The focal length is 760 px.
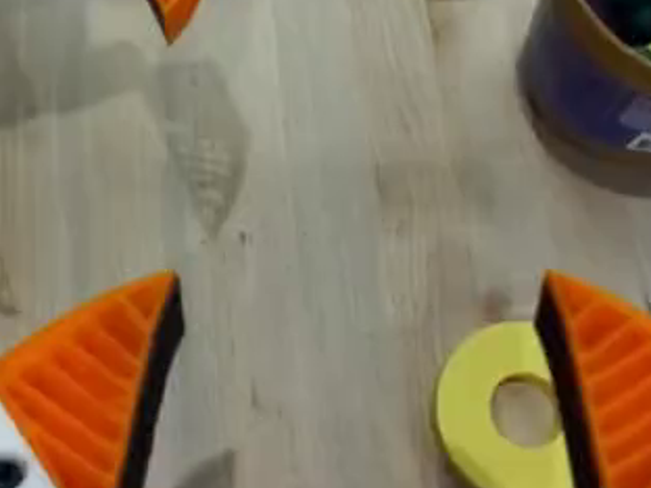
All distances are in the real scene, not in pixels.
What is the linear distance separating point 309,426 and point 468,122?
0.20 meters

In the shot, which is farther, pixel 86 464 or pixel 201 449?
pixel 201 449

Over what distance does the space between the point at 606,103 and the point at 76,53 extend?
28.8cm

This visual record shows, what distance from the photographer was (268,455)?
1.178 ft

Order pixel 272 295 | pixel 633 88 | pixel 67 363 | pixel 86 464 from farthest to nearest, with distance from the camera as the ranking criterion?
pixel 272 295, pixel 633 88, pixel 67 363, pixel 86 464

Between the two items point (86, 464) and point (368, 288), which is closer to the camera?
point (86, 464)

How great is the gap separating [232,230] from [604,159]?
0.21 m

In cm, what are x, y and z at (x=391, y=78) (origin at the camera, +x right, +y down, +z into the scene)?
(3.8, -9.6, 44.7)

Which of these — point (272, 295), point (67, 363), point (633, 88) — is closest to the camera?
point (67, 363)

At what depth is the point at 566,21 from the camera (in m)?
0.37

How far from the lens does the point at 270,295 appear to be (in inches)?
15.36

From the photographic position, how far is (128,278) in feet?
1.27

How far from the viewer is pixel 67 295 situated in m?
0.38

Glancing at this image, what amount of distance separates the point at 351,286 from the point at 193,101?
13.9cm

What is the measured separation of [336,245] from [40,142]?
0.17 meters

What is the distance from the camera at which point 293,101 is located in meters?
0.44

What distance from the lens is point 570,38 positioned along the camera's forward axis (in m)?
0.37

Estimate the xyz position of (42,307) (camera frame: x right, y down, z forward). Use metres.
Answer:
(-0.140, 0.032, 0.380)

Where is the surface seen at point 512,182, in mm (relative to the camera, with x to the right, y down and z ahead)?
(104, -34, 426)

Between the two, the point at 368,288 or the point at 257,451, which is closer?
the point at 257,451

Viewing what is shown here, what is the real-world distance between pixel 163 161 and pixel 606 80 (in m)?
0.23

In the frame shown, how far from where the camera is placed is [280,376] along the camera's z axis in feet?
1.23

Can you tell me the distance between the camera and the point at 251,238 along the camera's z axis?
402 millimetres
